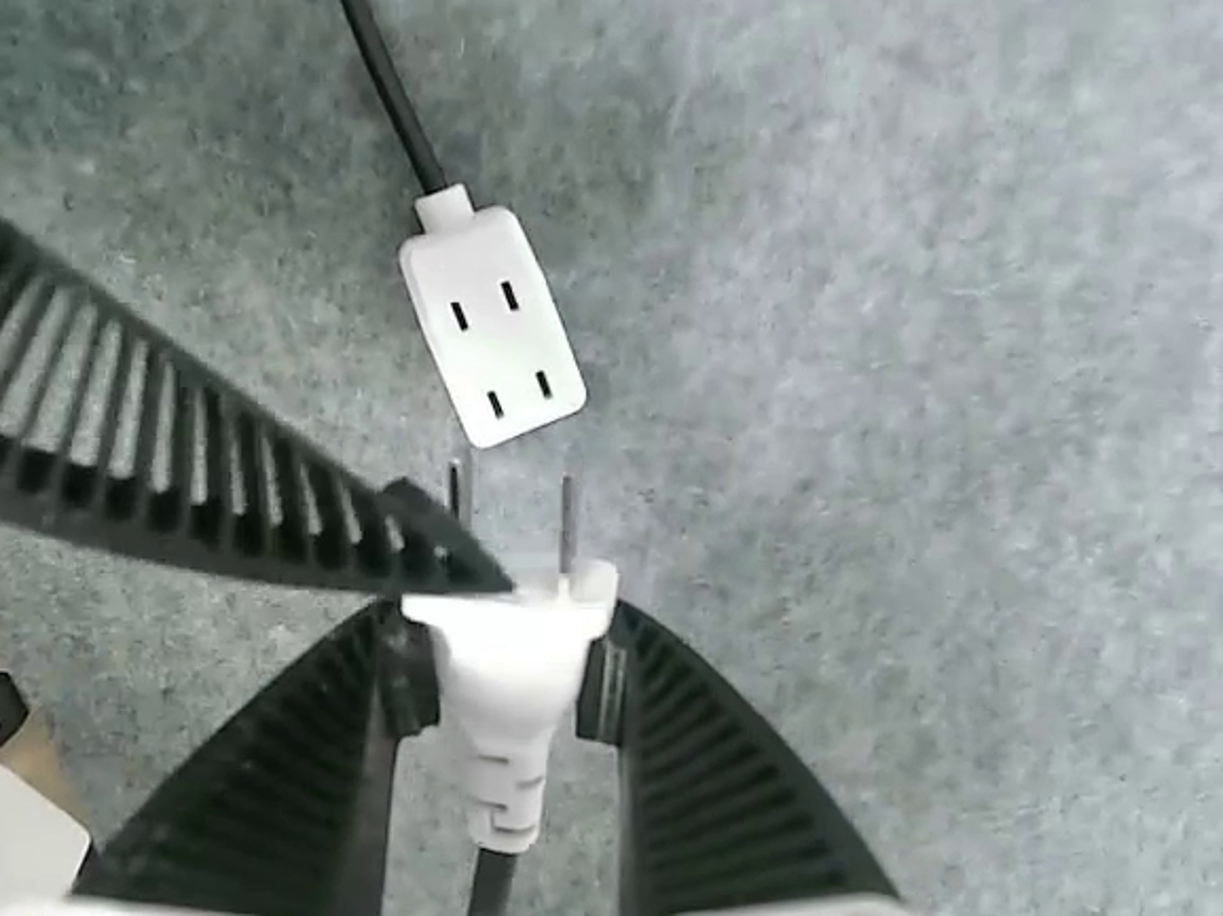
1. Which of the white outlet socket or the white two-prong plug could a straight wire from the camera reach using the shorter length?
The white two-prong plug.
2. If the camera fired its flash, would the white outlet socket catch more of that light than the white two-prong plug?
No.
